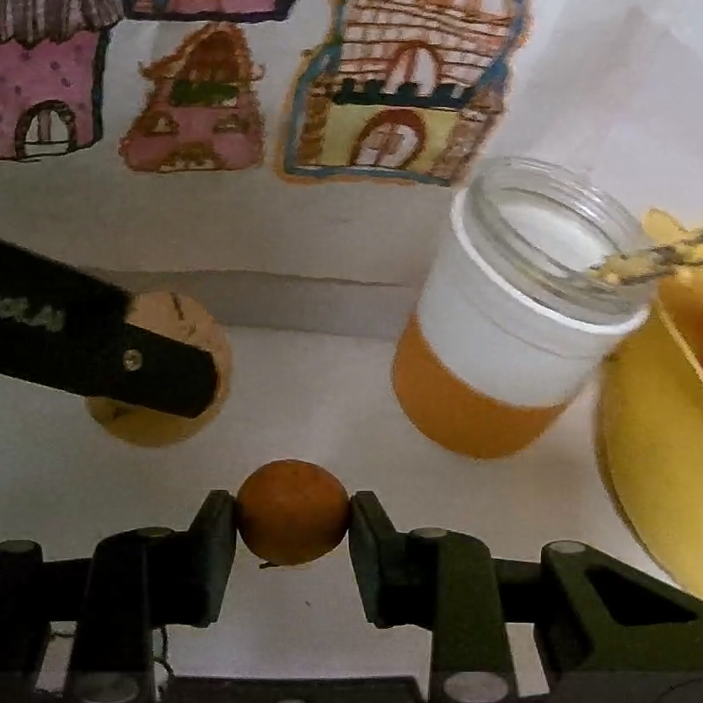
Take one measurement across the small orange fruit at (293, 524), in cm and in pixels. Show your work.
Physical size ~ 2.4 cm
Edges: (293, 459), (293, 565)
Size in the image = 565 - 459 = 106 px
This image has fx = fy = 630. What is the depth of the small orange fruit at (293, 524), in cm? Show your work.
Depth = focal length * physical size / size in the image = 630 * 2.4 / 106 = 14.3 cm
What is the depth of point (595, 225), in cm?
22.1
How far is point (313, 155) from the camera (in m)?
0.225
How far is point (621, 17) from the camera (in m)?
0.195
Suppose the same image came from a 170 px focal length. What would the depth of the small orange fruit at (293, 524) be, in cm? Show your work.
Depth = focal length * physical size / size in the image = 170 * 2.4 / 106 = 3.8 cm
